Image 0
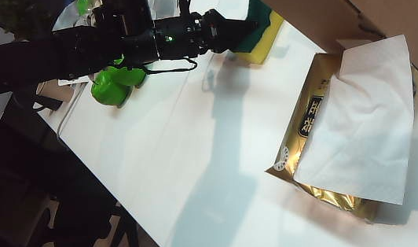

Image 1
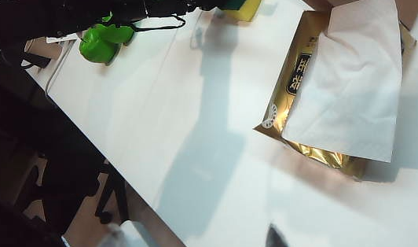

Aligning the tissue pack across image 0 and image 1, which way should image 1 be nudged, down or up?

Down

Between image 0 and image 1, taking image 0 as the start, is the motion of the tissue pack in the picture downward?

No

